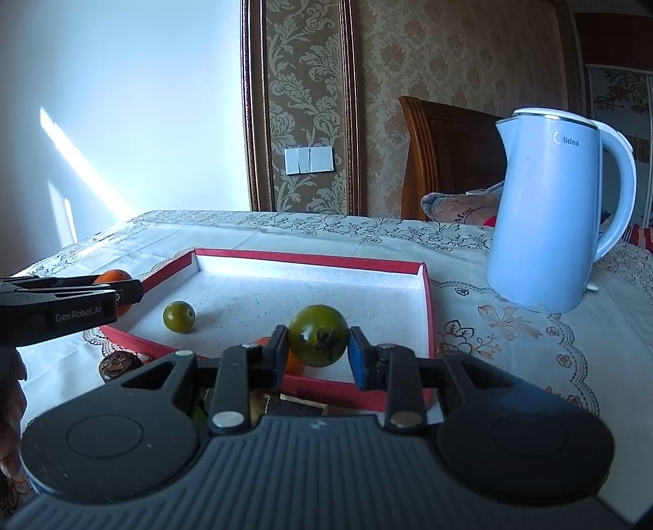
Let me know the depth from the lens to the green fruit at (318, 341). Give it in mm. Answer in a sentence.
It's roughly 130 mm from the lens.

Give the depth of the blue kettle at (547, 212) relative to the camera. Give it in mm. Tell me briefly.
265 mm or so.

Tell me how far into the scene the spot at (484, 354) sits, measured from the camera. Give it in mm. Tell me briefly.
Estimated at 238 mm.

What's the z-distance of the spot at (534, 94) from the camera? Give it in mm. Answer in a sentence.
I'd say 1468 mm.

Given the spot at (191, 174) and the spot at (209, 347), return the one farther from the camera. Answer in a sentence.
The spot at (191, 174) is further.

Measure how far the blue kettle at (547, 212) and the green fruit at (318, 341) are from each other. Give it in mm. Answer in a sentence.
My estimate is 303 mm.

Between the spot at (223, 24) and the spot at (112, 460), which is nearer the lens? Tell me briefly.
The spot at (112, 460), by the look of it.

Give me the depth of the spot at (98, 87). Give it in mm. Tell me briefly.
Approximately 718 mm.

